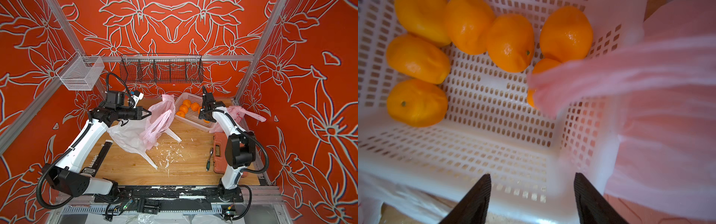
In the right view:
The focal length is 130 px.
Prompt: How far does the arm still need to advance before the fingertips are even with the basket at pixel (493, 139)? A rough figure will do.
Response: 12 centimetres

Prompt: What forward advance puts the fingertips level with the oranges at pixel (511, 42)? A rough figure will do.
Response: 12 centimetres

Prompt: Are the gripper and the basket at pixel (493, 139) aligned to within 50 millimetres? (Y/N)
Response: N

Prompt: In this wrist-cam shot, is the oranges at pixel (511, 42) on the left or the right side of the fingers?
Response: left

